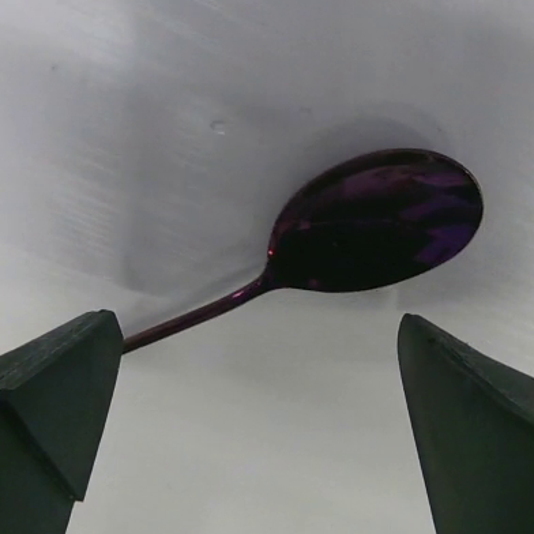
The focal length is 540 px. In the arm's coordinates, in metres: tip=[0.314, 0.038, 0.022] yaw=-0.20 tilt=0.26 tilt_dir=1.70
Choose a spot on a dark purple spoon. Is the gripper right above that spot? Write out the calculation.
Dark purple spoon: at (386, 215)
Where the gripper would land: (259, 303)
Gap right in the picture: about 0.031 m
Gap up in the picture: about 0.036 m
Picture right, in the arm's axes = (cos(yaw), sin(yaw)) = (cos(-0.20), sin(-0.20)) = (0.980, -0.199)
Picture up, in the arm's axes = (-sin(yaw), cos(yaw)) = (0.199, 0.980)
Move = gap right * picture right + gap up * picture up = 0.031 * (0.980, -0.199) + 0.036 * (0.199, 0.980) = (0.038, 0.029) m
Goal = tip + move = (0.314, 0.038) + (0.038, 0.029) = (0.352, 0.067) m
Length of the move = sqrt(0.038^2 + 0.029^2) = 0.048 m
Lined up (within 0.02 m)? 0.048 >= 0.02, so no
